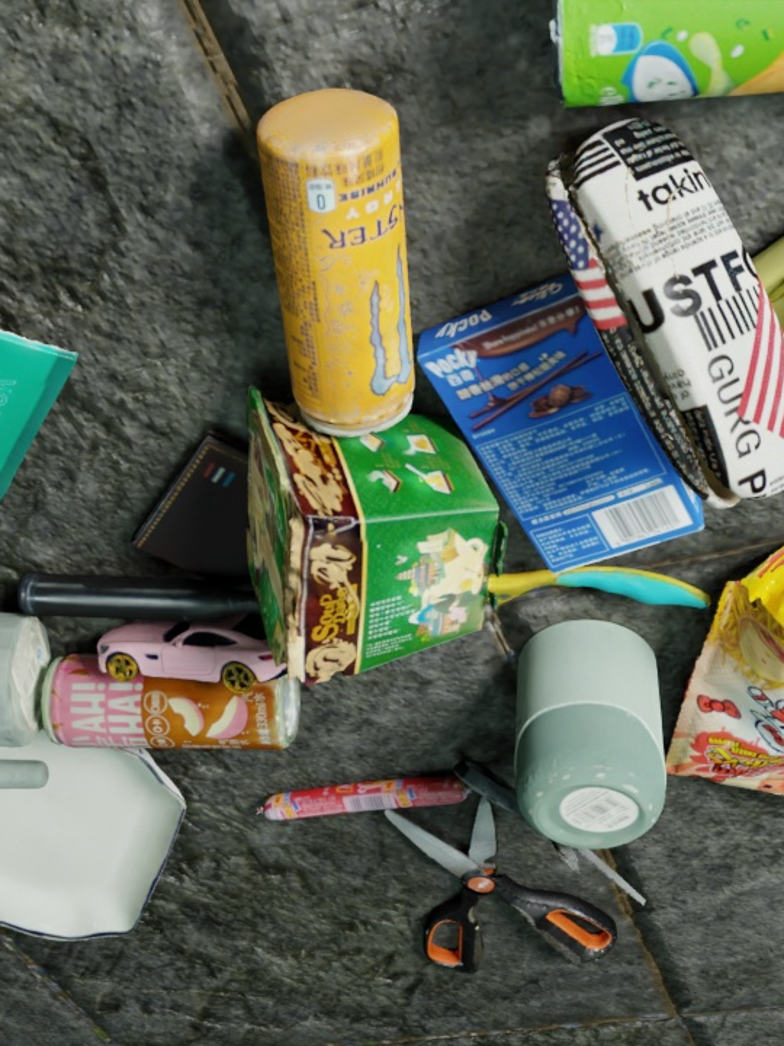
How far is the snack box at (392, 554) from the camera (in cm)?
65.6
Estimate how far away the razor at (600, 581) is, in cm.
72.6
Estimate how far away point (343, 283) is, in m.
0.55
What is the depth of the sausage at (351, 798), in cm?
88.6
